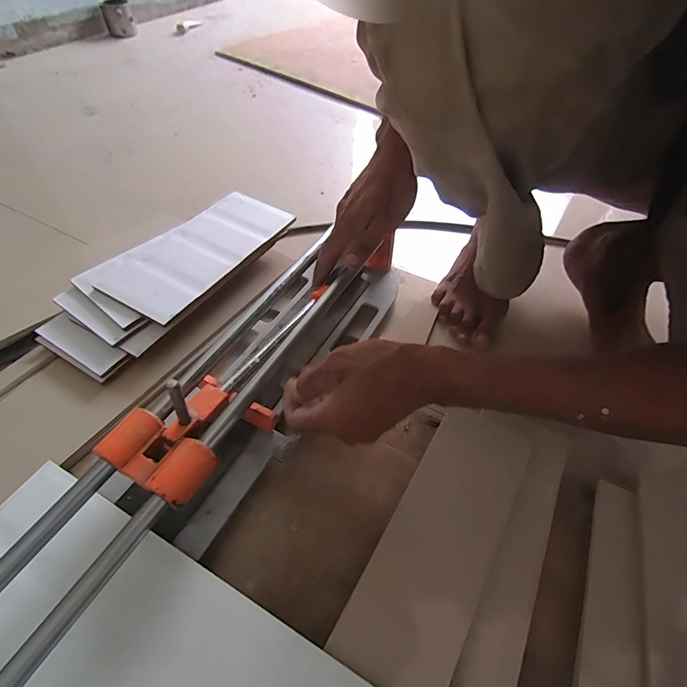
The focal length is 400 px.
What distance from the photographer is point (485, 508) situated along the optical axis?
364 mm

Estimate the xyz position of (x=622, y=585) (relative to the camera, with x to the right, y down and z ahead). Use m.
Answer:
(0.230, 0.199, 0.332)

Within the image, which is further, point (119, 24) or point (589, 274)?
point (119, 24)

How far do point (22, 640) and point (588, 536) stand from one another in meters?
0.453

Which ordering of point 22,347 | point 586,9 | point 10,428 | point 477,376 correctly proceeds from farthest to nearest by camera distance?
1. point 22,347
2. point 10,428
3. point 477,376
4. point 586,9

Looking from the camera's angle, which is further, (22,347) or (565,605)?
(22,347)

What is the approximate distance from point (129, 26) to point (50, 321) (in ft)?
4.276

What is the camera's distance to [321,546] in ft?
1.179

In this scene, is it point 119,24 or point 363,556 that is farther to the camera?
point 119,24

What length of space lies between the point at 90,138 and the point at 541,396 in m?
1.011

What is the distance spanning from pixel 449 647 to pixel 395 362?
0.707ft

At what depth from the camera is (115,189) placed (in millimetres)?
750

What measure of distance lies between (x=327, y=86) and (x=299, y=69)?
0.147 meters

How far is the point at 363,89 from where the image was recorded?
1041 mm

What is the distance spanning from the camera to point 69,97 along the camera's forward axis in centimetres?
98.9

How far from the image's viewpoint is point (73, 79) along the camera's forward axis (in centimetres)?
106.6

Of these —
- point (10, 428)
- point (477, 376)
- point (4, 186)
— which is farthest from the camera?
point (4, 186)

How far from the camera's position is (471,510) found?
0.362m

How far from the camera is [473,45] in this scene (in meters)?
0.146

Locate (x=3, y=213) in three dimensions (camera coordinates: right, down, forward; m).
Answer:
(-0.574, -0.219, 0.679)

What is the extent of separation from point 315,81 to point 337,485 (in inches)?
44.07

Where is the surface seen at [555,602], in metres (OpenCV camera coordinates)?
(0.175, 0.214, 0.332)

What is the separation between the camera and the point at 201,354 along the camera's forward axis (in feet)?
1.553
